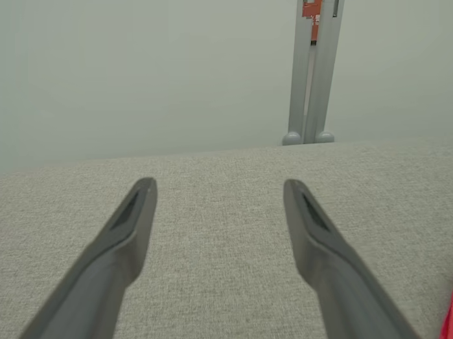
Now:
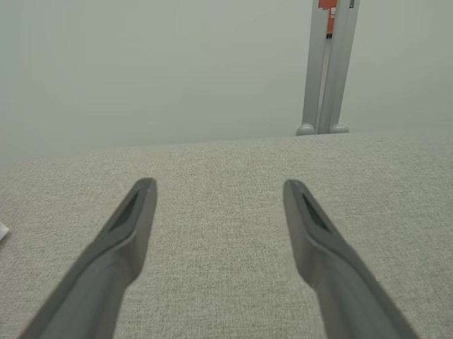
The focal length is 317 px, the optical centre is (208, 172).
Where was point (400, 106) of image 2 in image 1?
[383, 113]
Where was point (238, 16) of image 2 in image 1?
[222, 24]
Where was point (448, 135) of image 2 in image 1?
[432, 145]
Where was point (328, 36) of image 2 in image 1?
[312, 43]
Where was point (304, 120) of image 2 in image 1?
[290, 128]
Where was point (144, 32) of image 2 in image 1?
[126, 40]
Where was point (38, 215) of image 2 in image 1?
[12, 235]
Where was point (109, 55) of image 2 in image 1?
[91, 63]
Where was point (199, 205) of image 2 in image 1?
[182, 222]
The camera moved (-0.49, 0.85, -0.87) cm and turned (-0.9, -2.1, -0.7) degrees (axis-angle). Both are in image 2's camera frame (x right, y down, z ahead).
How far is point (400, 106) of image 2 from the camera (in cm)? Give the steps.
Match in image 1: (383, 113)
Lens distortion: small
Without the rotation = (383, 113) rotated by (0.9, 2.1, 0.7) degrees = (400, 109)
Parallax in y = 109 − 106 = 3 px, too small to triangulate
Depth ≈ 64.1 cm
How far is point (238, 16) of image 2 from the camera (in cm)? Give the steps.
Match in image 1: (222, 24)
Lens distortion: small
Without the rotation = (222, 24) rotated by (0.9, 2.1, 0.7) degrees = (236, 18)
Parallax in x = 236 − 238 = -2 px, too small to triangulate
Depth ≈ 56.1 cm
